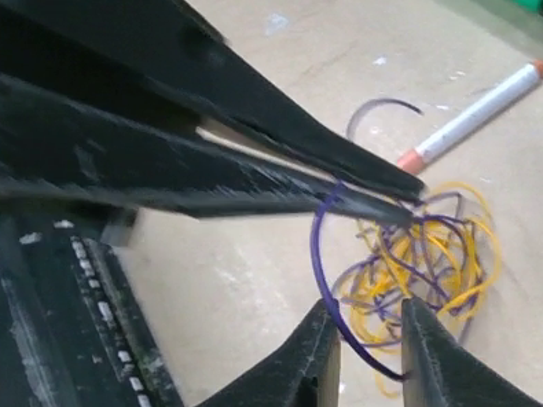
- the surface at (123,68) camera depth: 0.14 m
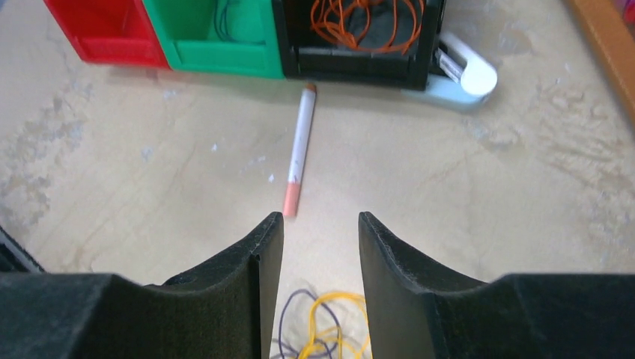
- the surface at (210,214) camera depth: 0.32 m
